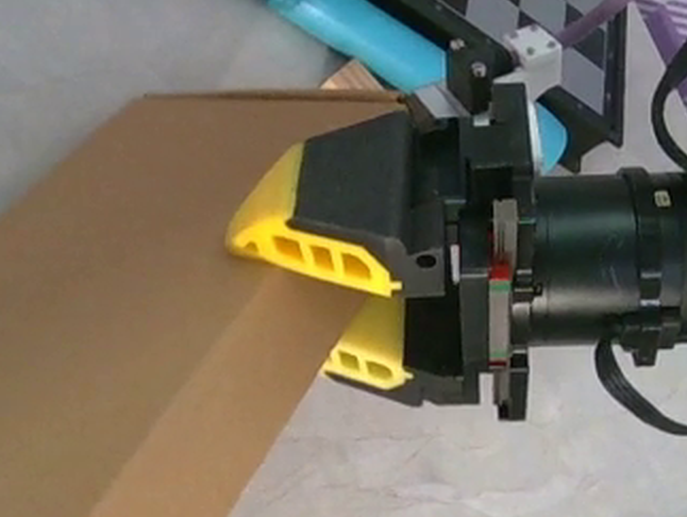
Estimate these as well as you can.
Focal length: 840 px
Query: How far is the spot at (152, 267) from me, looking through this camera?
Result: Roughly 28.5 cm.
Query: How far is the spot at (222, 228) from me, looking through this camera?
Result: Roughly 29.3 cm.
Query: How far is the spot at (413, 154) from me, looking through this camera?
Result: Roughly 25.8 cm.
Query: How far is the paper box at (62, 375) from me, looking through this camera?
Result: Roughly 25.1 cm.
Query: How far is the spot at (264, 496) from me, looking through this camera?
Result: Roughly 37.6 cm.
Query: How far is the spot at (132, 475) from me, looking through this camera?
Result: Roughly 21.8 cm.
